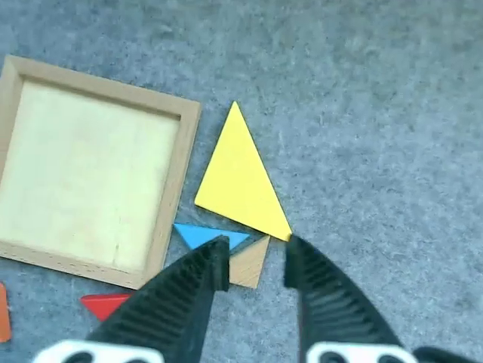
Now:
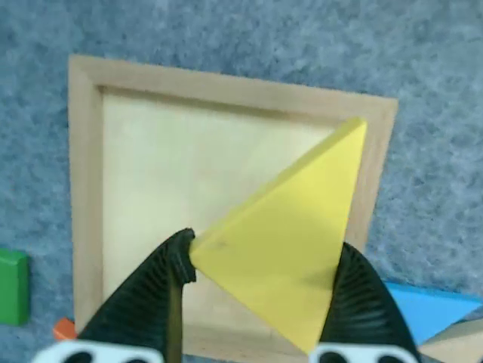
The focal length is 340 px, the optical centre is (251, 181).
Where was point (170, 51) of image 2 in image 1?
[72, 62]
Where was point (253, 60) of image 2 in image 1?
[122, 75]
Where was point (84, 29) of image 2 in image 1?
[20, 43]
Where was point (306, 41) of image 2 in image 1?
[154, 69]
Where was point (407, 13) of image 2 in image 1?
[210, 63]
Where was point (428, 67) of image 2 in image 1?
[221, 93]
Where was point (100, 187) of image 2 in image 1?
[7, 140]
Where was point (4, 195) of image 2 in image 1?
out of view
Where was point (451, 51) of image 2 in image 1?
[234, 86]
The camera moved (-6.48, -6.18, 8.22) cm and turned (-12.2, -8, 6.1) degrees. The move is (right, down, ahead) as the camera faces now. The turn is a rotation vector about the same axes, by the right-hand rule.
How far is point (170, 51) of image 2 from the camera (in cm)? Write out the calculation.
In image 1: (72, 62)
Lens distortion: small
With the camera's turn undone = (72, 62) rotated by (12.2, 8, -6.1) degrees = (100, 3)
Disparity in x = 100 - 170 = -70 px
Pixels from centre = 100 - 251 = -151 px
Depth = (focal length · move right - pixels from centre · move ahead) / disparity = (340 · (-6.48) - (-151) · 8.22) / (-70) = (-2203.2 - (-1241.22)) / (-70) = -961.98 / (-70) = 13.7 cm
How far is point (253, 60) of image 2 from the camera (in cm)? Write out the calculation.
In image 1: (122, 75)
Lens distortion: small
With the camera's turn undone = (122, 75) rotated by (12.2, 8, -6.1) degrees = (150, 9)
Disparity in x = 150 - 253 = -103 px
Pixels from centre = 150 - 251 = -101 px
Depth = (focal length · move right - pixels from centre · move ahead) / disparity = (340 · (-6.48) - (-101) · 8.22) / (-103) = (-2203.2 - (-830.22)) / (-103) = -1372.98 / (-103) = 13.3 cm
